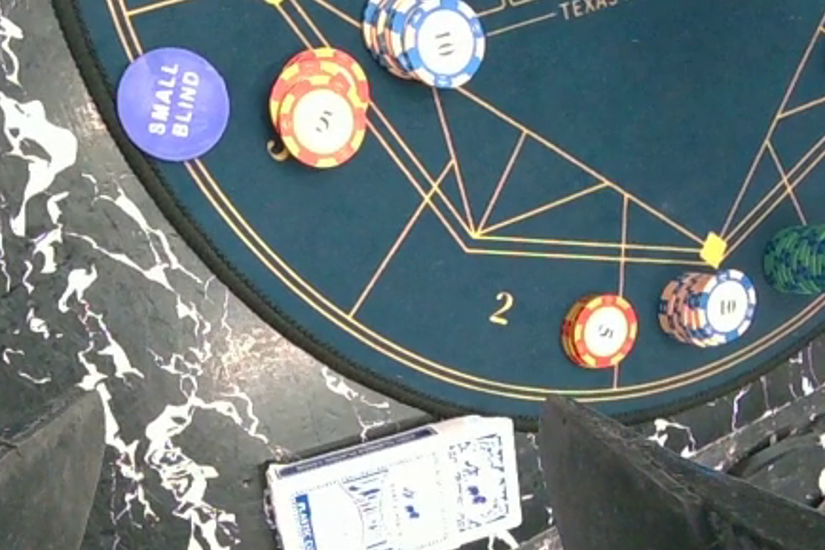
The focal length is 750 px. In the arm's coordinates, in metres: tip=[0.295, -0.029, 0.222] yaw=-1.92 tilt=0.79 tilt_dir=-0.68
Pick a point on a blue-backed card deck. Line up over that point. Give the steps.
Blue-backed card deck: pixel (370, 509)
Spot straight below the gripper: (182, 298)
Gap right in the picture ≈ 0.089 m
Gap up in the picture ≈ -0.106 m
Picture right, in the arm's axes = (cos(yaw), sin(yaw)) = (cos(-1.92), sin(-1.92)) = (-0.342, -0.940)
Picture up, in the arm's axes = (-sin(yaw), cos(yaw)) = (0.940, -0.342)
Move = gap right * picture right + gap up * picture up = 0.089 * (-0.342, -0.940) + (-0.106) * (0.940, -0.342) = (-0.130, -0.047) m
Target = tip + move = (0.295, -0.029) + (-0.130, -0.047) = (0.165, -0.076) m
Length of the move = sqrt((-0.130)^2 + (-0.047)^2) = 0.138 m
Lined up before the move (within 0.02 m)? 0.138 >= 0.02, so no
